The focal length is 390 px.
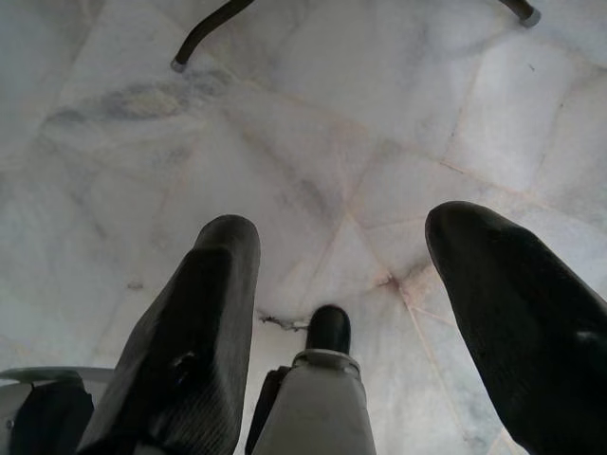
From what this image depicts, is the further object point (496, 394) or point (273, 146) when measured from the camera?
point (273, 146)

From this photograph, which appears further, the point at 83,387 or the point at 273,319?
the point at 273,319

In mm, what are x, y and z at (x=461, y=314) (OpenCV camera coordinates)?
(35, 20, 85)

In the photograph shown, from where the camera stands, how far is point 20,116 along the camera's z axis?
0.798 m

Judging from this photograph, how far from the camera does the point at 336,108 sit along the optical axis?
67.1 centimetres

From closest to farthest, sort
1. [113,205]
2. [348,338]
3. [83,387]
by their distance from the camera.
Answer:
[83,387]
[348,338]
[113,205]

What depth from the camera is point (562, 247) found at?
605mm

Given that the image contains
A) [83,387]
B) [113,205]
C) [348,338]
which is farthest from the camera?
[113,205]

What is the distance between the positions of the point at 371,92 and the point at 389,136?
86mm

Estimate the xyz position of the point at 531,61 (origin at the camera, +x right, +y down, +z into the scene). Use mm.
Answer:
(380, -272, 637)

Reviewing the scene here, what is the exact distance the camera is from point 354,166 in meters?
0.657

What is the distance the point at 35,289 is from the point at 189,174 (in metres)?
0.367

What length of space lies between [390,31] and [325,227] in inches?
14.30

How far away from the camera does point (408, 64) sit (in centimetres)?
66.2

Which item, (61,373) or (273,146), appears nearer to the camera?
(61,373)

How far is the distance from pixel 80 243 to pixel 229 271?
764 mm

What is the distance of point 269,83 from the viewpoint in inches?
27.23

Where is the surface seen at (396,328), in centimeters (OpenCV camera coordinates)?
(15.1, 17.0, 62.3)

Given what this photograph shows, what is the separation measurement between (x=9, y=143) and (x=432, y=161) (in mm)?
836

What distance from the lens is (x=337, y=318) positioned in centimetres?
62.2

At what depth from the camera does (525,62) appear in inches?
25.11

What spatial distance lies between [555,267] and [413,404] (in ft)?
2.050

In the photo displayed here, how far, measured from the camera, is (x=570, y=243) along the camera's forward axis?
0.604 m
